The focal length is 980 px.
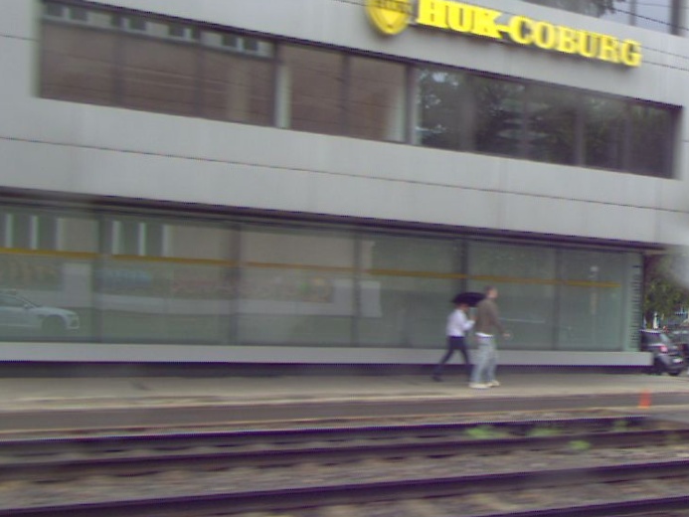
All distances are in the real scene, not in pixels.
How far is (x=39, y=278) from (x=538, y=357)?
10.6m

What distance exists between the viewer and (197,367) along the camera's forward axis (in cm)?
2030

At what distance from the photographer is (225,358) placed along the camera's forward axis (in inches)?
808

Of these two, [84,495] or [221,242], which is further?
[221,242]

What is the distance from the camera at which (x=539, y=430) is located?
446 inches

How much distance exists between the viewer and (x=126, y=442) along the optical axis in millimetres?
10892

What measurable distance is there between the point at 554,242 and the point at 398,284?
4.06m

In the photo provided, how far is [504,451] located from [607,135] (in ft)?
56.8

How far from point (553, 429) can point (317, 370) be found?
332 inches

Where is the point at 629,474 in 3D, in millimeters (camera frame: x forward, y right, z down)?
(9019, 2717, 1992)

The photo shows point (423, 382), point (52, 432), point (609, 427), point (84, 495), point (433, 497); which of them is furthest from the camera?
point (423, 382)

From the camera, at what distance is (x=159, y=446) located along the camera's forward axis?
9.67 meters

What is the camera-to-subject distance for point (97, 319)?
19981 millimetres

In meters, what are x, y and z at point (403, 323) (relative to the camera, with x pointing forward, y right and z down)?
(22.07, 1.32, 1.39)

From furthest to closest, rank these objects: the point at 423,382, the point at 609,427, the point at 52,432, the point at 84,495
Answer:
the point at 423,382, the point at 609,427, the point at 52,432, the point at 84,495

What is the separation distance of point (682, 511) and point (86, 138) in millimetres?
12317

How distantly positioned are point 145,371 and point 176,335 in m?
1.09

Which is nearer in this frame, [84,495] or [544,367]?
[84,495]

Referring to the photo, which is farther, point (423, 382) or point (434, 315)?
point (434, 315)

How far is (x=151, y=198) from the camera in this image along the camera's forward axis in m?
18.4

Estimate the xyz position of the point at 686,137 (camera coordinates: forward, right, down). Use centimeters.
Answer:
(2102, 756, -264)

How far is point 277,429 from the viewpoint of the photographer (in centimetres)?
1171

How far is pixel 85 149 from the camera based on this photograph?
55.7ft
